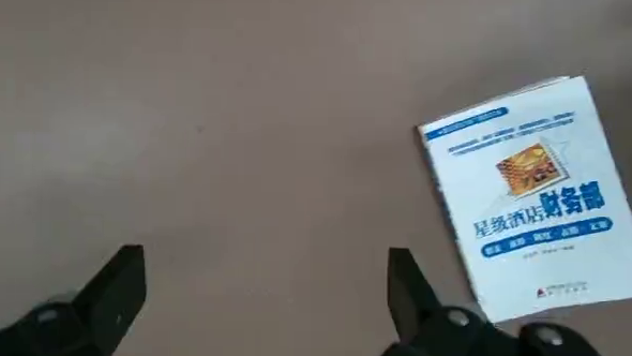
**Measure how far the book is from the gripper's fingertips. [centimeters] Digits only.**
38.5

